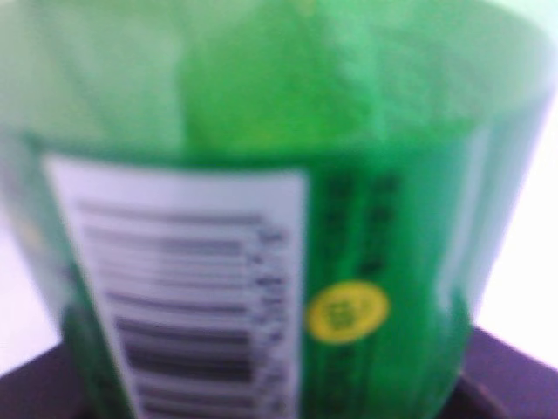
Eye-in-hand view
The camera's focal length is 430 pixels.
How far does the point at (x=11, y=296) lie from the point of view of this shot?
17.0 centimeters

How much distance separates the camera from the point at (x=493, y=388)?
6.1 centimeters

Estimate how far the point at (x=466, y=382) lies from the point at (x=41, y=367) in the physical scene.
6.5 centimeters

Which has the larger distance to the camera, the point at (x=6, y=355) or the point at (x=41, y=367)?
the point at (x=6, y=355)

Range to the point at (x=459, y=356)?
7.0 centimeters

